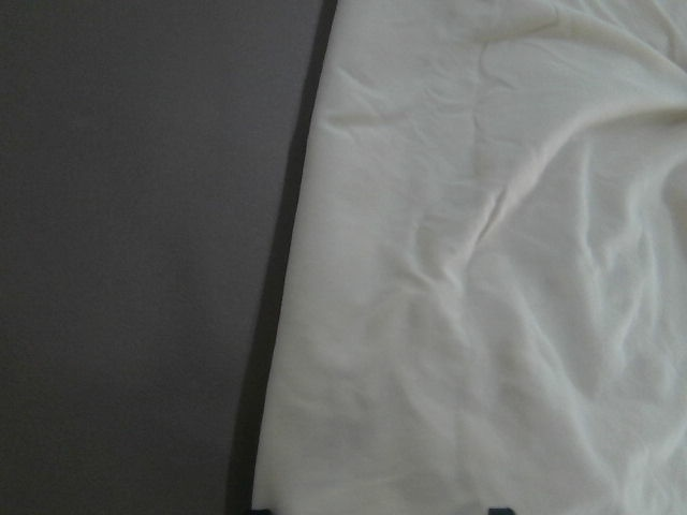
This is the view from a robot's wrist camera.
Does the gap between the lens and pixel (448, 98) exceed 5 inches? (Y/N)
Y.
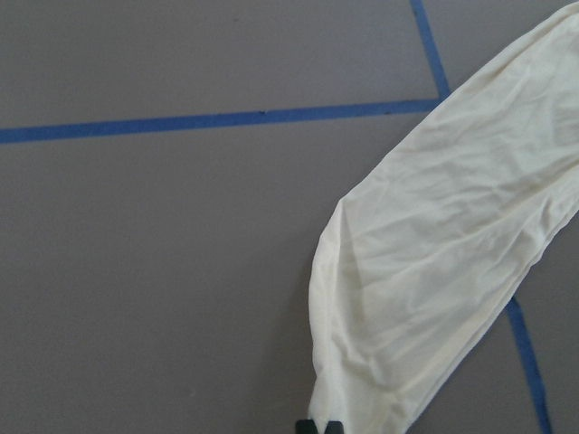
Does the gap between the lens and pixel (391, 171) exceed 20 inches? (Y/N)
N.
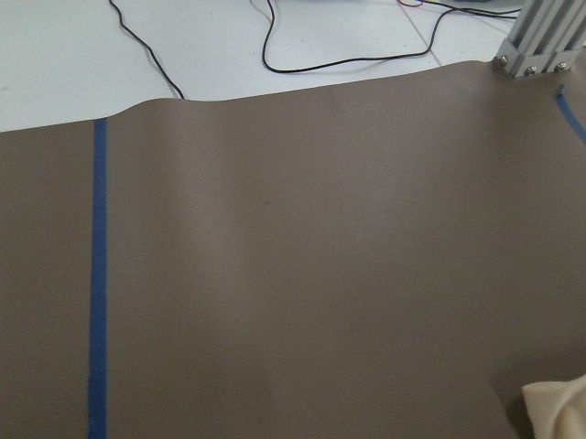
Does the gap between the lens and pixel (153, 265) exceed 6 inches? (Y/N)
Y.
